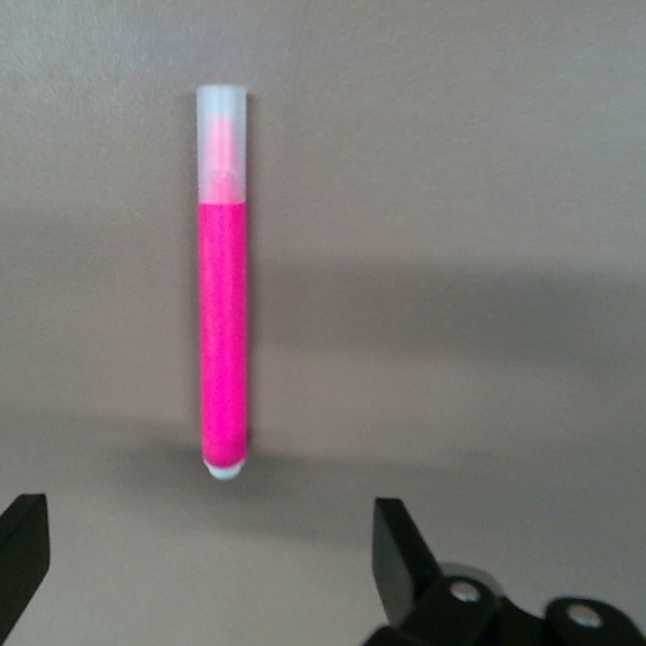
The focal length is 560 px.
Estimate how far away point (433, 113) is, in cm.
16.7
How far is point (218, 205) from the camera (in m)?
0.168
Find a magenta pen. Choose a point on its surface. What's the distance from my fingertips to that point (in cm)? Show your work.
Where the fingertips would meet: pixel (216, 512), depth ~ 16.4 cm
Magenta pen: pixel (224, 340), depth ~ 17.7 cm
Forward = object depth - fingertip depth = 17.7 - 16.4 = 1.3 cm
Right of the fingertips ~ 0.2 cm
Down from the fingertips ~ -5.0 cm
Straight-line distance = sqrt(forward**2 + right**2 + down**2) = sqrt(1.3**2 + 0.2**2 + (-5.0)**2) = 5.2 cm
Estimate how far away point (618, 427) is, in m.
0.186
